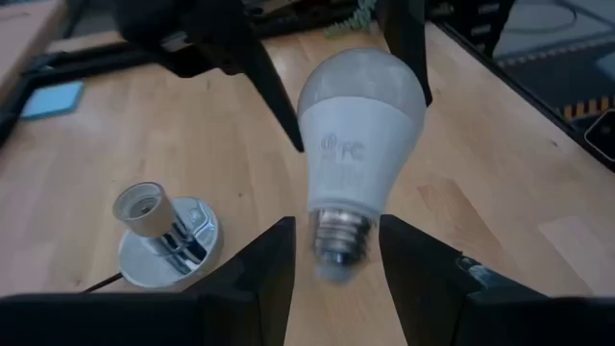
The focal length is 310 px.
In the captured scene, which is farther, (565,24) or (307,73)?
(565,24)

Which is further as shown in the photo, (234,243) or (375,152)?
(234,243)

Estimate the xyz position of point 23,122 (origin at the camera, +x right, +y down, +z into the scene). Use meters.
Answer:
(-0.441, -0.082, 0.475)

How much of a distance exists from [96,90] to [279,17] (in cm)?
34.5

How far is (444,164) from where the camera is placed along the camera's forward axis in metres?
0.354

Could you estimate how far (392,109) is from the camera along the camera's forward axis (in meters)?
0.120

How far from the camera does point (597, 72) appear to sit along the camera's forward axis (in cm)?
170.8

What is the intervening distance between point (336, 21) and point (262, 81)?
50.5cm

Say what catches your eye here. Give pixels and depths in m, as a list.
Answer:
- lightbulb (361, 114): 0.119 m
- silver socket (165, 235): 0.272 m

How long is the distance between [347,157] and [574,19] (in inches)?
111.84

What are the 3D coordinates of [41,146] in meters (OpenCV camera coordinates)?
(-0.378, -0.041, 0.434)

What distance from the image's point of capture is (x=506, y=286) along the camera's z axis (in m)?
0.061

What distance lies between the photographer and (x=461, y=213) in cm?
31.2

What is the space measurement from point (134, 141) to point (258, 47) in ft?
1.134

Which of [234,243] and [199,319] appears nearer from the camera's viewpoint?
[199,319]

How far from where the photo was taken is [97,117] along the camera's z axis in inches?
18.39

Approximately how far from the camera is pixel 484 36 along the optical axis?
682 millimetres

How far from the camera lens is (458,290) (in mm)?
60
